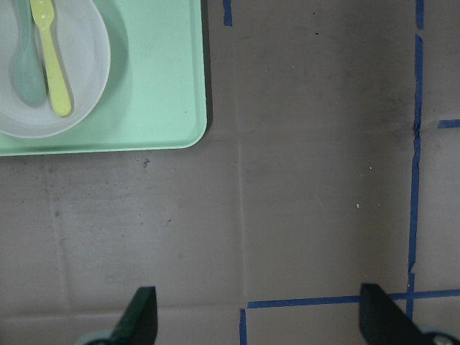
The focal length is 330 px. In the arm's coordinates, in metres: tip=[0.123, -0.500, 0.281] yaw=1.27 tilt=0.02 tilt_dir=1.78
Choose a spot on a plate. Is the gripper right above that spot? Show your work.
Plate: at (80, 35)
Going straight down, the gripper lands at: (239, 196)
Error right in the picture ≈ -0.188 m
Error up in the picture ≈ 0.205 m
Picture right, in the arm's axes = (cos(yaw), sin(yaw)) = (cos(1.27), sin(1.27)) = (0.296, 0.955)
Picture up, in the arm's axes = (-sin(yaw), cos(yaw)) = (-0.955, 0.296)
Move = error right × picture right + error up × picture up = -0.188 × (0.296, 0.955) + 0.205 × (-0.955, 0.296) = (-0.251, -0.119) m
Goal = tip + move = (0.123, -0.500) + (-0.251, -0.119) = (-0.128, -0.619) m
Distance to move = √((-0.251)² + (-0.119)²) = 0.278 m
Lined up (within 0.02 m)? 0.278 ≥ 0.02, so no
